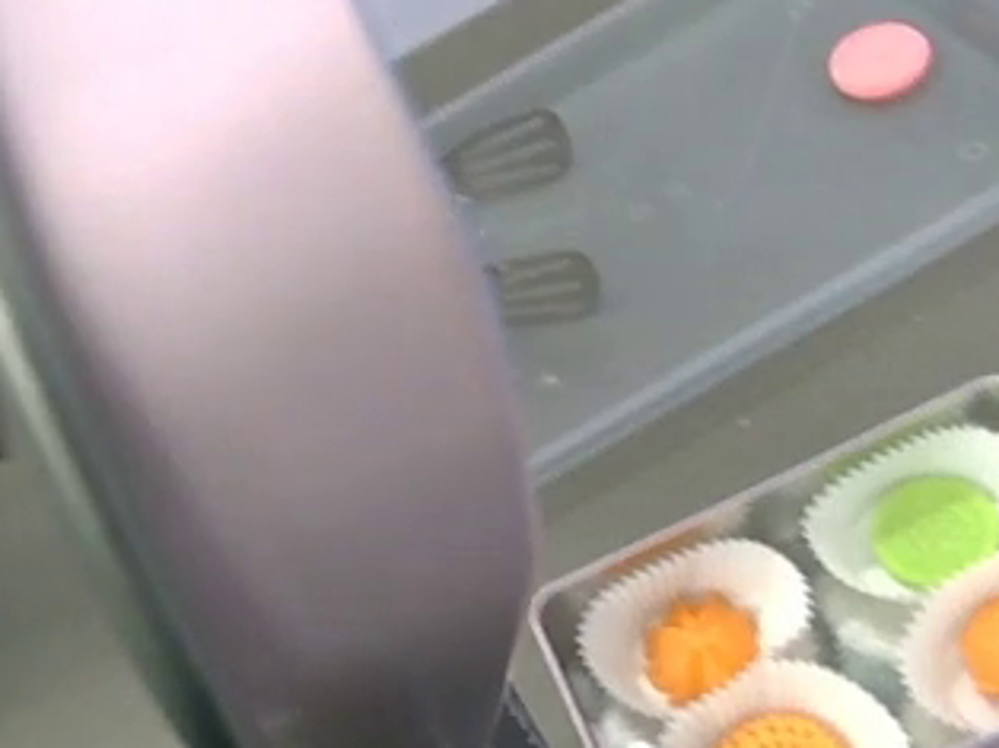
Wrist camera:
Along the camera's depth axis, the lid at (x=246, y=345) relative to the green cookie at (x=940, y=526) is closer.
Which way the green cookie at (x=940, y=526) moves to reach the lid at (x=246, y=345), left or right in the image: left.
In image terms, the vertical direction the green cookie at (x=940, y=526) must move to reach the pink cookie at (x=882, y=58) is up.
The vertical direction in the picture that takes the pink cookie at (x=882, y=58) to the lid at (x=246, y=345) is down.
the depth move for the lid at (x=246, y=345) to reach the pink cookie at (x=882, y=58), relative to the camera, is farther
